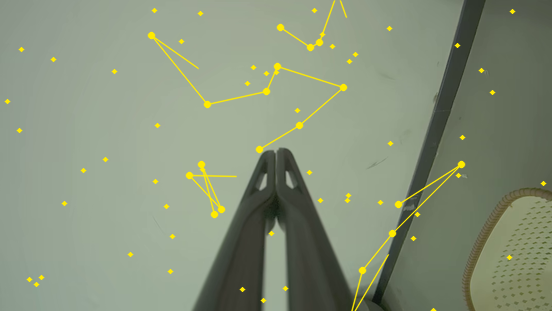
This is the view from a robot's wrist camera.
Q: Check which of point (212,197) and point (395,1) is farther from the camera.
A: Looks like point (212,197).
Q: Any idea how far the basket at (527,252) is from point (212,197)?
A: About 25.7 inches apart.
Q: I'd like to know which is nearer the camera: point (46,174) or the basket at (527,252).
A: It looks like the basket at (527,252) is nearer.
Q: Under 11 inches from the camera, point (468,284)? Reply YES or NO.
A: NO
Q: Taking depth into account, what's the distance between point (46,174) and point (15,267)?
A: 18.2 inches
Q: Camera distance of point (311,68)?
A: Its depth is about 20.5 inches.
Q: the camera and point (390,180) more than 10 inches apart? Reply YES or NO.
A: YES
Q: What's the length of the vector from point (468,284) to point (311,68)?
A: 19.0 inches
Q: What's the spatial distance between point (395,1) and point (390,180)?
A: About 19.0 inches, straight-line.
